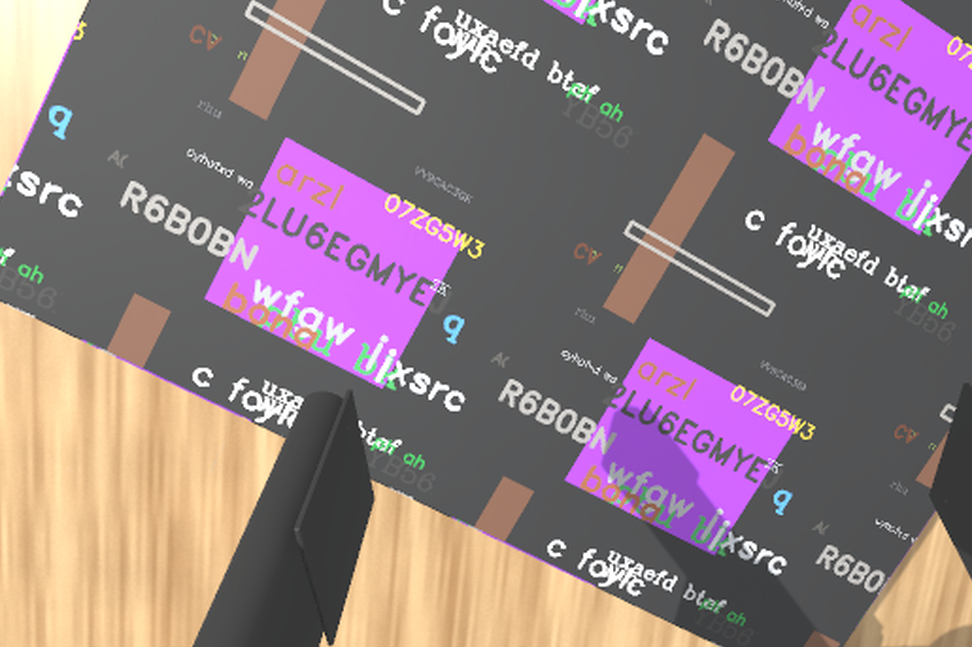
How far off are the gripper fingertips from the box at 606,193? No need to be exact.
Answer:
about 99 mm
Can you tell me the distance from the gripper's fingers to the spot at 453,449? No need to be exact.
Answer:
about 105 mm
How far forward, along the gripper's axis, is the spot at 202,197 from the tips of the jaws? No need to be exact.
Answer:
about 89 mm
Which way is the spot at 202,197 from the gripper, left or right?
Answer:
left
